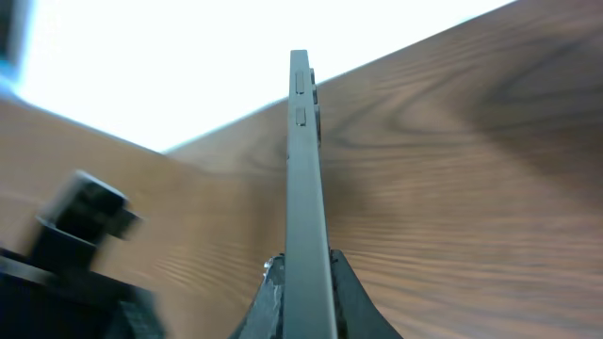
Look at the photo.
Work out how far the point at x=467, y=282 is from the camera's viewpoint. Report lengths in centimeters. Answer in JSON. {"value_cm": 25.2}
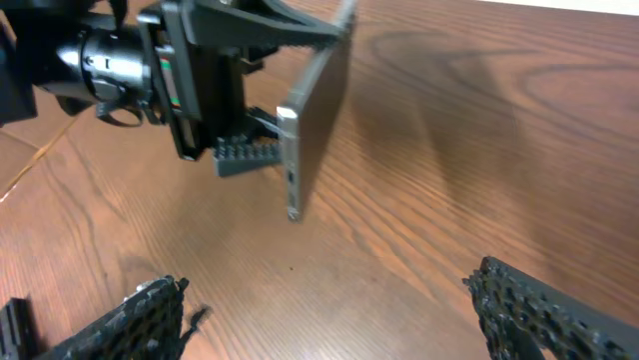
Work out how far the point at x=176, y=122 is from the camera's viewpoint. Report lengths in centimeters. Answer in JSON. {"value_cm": 20.6}
